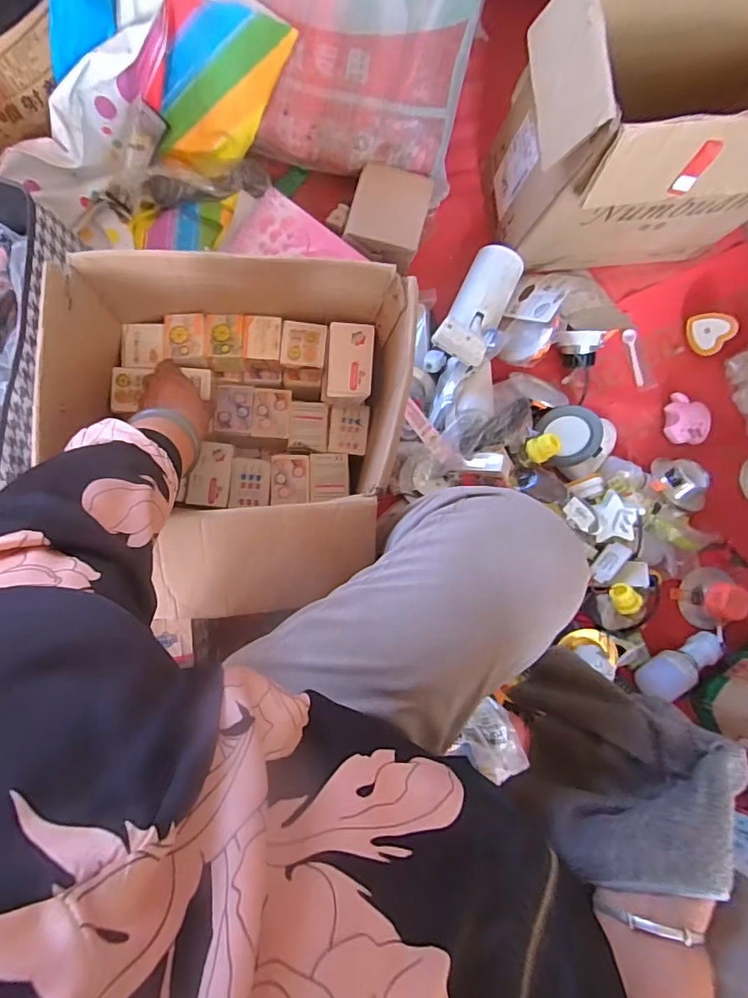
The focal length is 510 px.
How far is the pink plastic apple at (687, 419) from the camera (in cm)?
83.7
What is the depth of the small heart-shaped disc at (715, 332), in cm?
84.9
